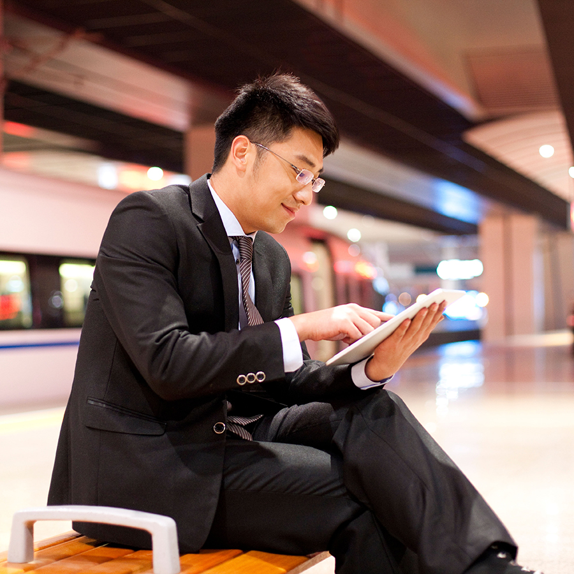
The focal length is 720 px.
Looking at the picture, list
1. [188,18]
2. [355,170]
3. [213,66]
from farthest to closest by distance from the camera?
[355,170], [213,66], [188,18]

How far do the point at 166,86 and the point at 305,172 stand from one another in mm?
9195

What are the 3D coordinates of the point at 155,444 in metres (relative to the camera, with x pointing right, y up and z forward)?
(-0.32, -0.38, 1.72)

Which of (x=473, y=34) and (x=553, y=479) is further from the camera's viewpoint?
(x=473, y=34)

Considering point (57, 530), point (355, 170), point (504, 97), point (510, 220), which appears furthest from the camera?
point (510, 220)

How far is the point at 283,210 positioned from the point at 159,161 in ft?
50.6

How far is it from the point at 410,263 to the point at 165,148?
3318 centimetres

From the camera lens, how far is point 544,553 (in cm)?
315

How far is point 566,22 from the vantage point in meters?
6.86

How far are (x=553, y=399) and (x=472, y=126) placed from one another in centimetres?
674

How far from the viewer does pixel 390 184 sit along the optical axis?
1978 cm

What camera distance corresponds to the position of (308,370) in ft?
6.97

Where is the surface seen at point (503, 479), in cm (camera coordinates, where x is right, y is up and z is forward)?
(135, -120, 448)

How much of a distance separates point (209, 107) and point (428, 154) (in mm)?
6057

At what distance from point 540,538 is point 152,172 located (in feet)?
51.5

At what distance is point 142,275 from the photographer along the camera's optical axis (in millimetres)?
1670

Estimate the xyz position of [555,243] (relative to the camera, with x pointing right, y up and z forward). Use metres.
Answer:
(14.64, 2.35, 39.16)

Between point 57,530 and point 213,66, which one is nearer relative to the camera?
point 57,530

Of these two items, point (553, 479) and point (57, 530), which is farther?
point (553, 479)

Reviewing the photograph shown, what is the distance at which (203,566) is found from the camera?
1.63 m

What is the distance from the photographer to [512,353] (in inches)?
683

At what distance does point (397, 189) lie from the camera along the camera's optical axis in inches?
810

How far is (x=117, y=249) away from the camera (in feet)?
5.62
